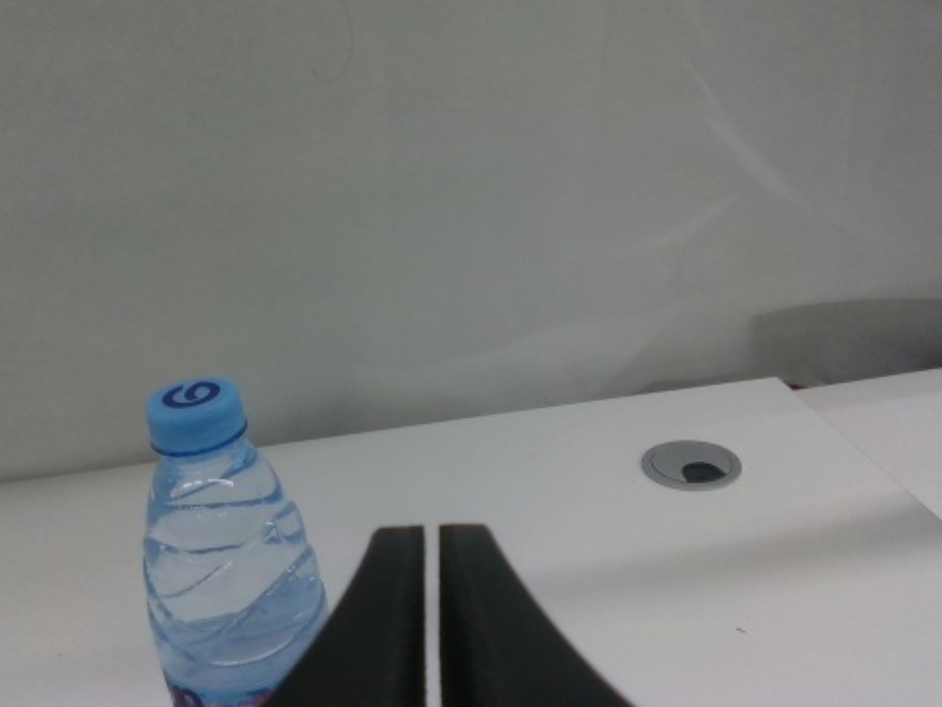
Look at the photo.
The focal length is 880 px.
Q1. Exercise: find the lateral displacement from the fingertips to the bottle. (in m) A rough figure will do. Answer in a sentence.
A1. Measured left/right from the fingertips, the bottle sits 0.06 m to the left.

Q2. Does reaching the small grey round grommet at (689, 464) mean moving the hand left or right? Answer in a sentence.
A2. Measured against the claw, the small grey round grommet at (689, 464) lies right.

Q3. How far off is the blue cap from the hand's fingertips? (in m) A rough figure will do. Answer in a sentence.
A3. The distance from the fingertips to the blue cap is 0.17 m.

Q4. How deep is the small grey round grommet at (689, 464) relative to the fingertips, in the gripper's pointing direction? (in m) A rough figure will do. Answer in a sentence.
A4. The small grey round grommet at (689, 464) lies ahead of the gripper tips, along the gripper axis, by 0.38 m.

